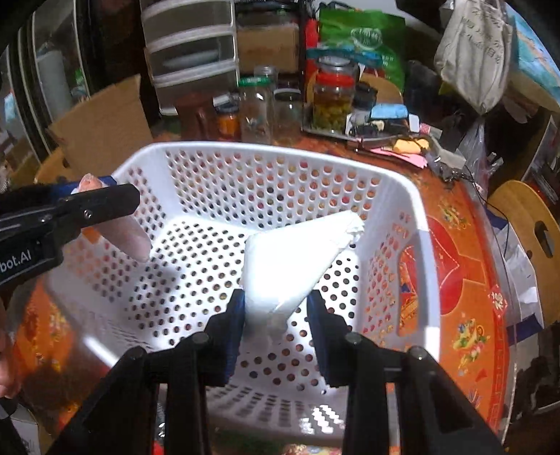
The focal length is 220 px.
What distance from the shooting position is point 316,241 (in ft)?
0.41

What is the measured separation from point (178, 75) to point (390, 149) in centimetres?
50.6

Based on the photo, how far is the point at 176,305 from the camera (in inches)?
8.51

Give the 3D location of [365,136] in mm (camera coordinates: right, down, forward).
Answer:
(176, -189, 408)

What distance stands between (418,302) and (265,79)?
1.363ft

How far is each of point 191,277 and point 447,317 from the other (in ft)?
1.07

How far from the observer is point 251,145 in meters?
0.21

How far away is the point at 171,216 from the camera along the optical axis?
11.54 inches

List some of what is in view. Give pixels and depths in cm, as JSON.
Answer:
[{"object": "pink cloth", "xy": [131, 239], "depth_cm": 13.0}, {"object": "white perforated plastic basket", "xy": [419, 214], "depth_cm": 14.8}, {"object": "white folded cloth", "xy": [296, 257], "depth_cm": 12.1}]

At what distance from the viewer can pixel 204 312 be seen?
0.21 metres

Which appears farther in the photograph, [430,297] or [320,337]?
[430,297]

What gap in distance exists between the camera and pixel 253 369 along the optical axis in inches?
6.89

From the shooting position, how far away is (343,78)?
380 mm

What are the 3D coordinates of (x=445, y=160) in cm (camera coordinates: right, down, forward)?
(42.0, -17.5, 43.0)

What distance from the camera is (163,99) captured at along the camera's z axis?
1.501 ft

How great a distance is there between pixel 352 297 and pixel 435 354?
5.55 inches

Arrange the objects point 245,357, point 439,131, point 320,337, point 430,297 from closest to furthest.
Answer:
point 320,337, point 430,297, point 245,357, point 439,131
